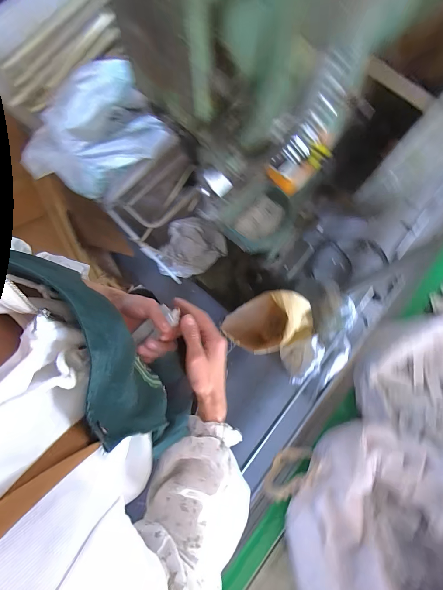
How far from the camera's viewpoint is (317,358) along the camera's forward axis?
120.8cm

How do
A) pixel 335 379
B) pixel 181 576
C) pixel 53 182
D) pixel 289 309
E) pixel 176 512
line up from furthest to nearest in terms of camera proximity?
pixel 53 182 > pixel 335 379 > pixel 289 309 > pixel 176 512 > pixel 181 576

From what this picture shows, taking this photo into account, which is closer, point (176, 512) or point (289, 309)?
point (176, 512)

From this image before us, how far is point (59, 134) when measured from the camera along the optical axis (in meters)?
0.64

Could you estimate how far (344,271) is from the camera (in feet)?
4.96

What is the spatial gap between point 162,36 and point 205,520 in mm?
451

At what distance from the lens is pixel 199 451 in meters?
0.33

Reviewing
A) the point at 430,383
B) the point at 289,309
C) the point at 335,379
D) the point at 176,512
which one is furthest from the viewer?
the point at 335,379

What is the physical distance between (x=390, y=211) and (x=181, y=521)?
1.54m

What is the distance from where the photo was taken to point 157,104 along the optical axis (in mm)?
274

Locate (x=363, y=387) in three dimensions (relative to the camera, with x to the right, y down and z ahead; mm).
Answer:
(277, 181, 537)

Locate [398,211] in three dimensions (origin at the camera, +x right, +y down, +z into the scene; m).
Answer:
(0.871, -0.409, 1.356)

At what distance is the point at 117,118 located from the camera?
749 millimetres

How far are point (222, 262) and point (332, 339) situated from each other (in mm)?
646

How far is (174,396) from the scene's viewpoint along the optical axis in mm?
451

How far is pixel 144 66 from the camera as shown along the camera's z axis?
24.0 cm

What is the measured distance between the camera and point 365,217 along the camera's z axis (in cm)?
144.5

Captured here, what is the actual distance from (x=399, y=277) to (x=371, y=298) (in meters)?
0.15

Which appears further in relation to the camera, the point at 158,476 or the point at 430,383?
the point at 430,383

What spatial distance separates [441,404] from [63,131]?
0.97 meters

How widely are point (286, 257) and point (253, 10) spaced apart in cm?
124.7

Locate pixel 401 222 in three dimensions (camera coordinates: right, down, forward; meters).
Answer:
(0.886, -0.355, 1.355)
